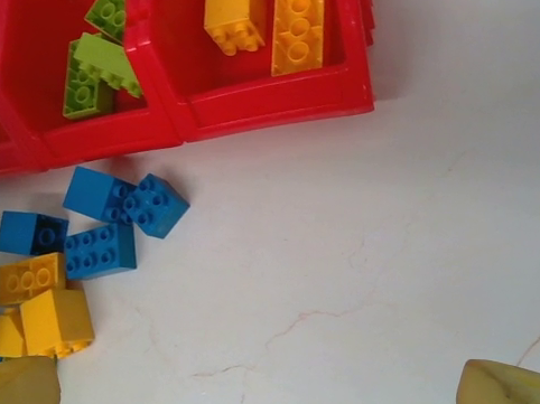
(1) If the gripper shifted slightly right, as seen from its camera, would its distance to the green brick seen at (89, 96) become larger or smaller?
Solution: Larger.
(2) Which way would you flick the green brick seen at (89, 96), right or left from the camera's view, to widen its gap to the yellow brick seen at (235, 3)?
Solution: Left.
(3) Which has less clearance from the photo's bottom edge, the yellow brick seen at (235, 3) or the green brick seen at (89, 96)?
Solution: The green brick.
